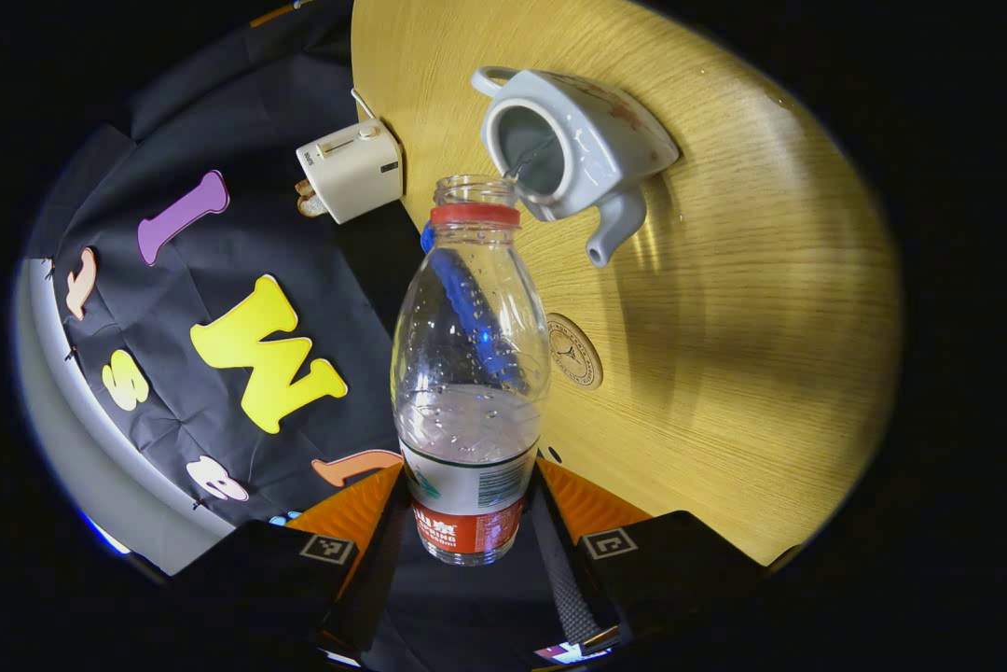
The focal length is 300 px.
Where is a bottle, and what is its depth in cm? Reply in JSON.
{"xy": [470, 370], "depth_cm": 9.0}
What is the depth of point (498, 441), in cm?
9.4
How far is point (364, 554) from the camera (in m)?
0.062
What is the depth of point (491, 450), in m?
0.094
